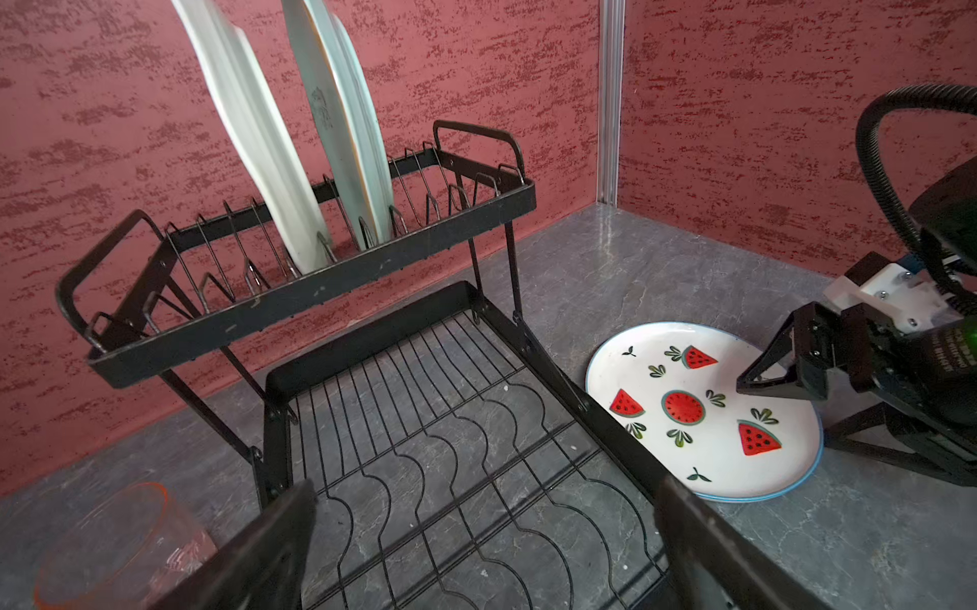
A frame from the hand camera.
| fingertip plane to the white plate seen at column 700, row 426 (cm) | 18 |
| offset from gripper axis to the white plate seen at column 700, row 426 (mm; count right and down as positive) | [212, 161] |
